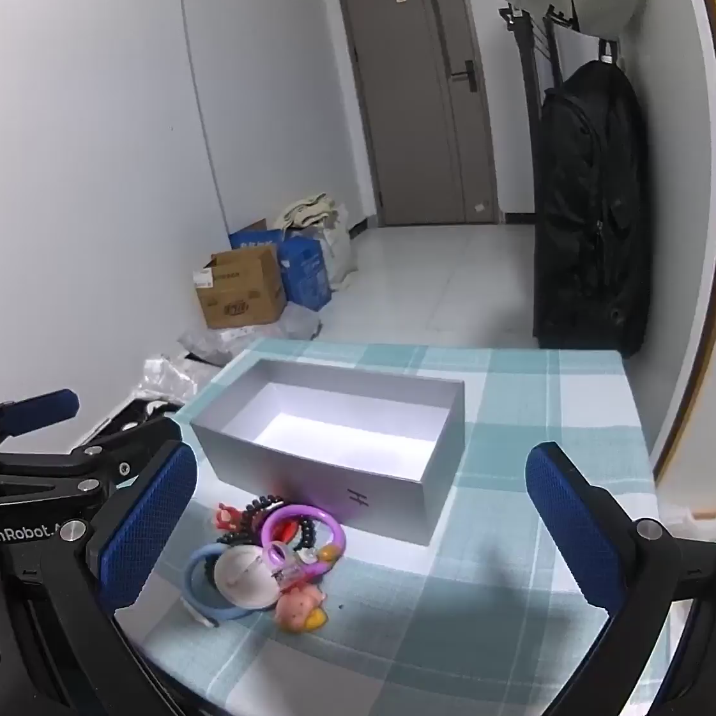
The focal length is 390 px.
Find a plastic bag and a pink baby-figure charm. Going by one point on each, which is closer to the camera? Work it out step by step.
Plastic bag: pixel (298, 322), depth ≈ 134.5 cm
Pink baby-figure charm: pixel (298, 607), depth ≈ 17.2 cm
Compare the depths: 17.2 < 134.5
Closer: pink baby-figure charm
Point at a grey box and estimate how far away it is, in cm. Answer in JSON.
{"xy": [366, 446], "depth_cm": 31.2}
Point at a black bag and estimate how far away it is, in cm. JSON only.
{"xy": [593, 209], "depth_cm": 40.5}
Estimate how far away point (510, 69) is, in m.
1.886
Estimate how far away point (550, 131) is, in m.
0.441
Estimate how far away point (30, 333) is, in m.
0.762
